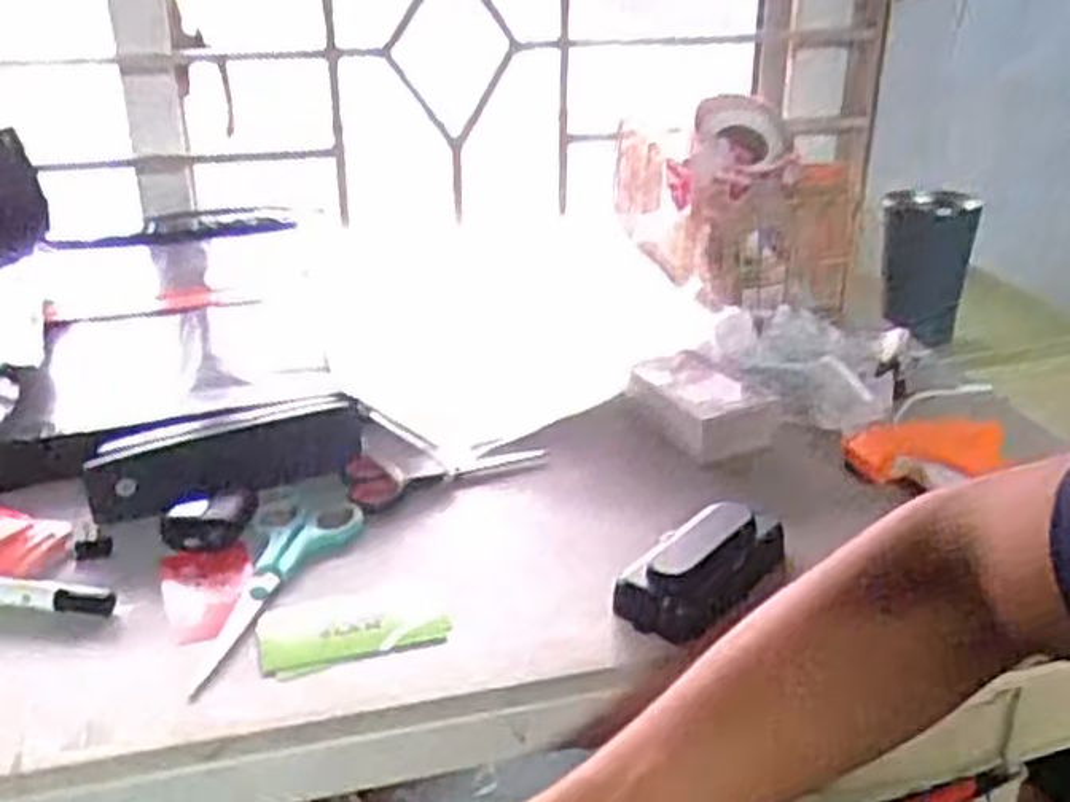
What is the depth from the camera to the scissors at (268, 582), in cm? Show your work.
Edges: (363, 511), (189, 687)
True span across the view ≈ 13.2 cm
Span in pixels = √((363 − 189)² + (687 − 511)²) = 247 px
Focal length ≈ 1080 px
Depth = focal length × true span / span in pixels = 1080 × 13.2 / 247 = 57.7 cm
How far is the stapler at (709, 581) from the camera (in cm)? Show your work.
Edges: (632, 627), (774, 517)
True span across the view ≈ 9.5 cm
Span in pixels = √((774 − 632)² + (627 − 517)²) = 180 px
Depth = focal length × true span / span in pixels = 1080 × 9.5 / 180 = 57.0 cm
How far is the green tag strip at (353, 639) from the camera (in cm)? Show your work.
Edges: (257, 660), (449, 615)
True span across the view ≈ 9.9 cm
Span in pixels = √((449 − 257)² + (660 − 615)²) = 197 px
Depth = focal length × true span / span in pixels = 1080 × 9.9 / 197 = 54.3 cm
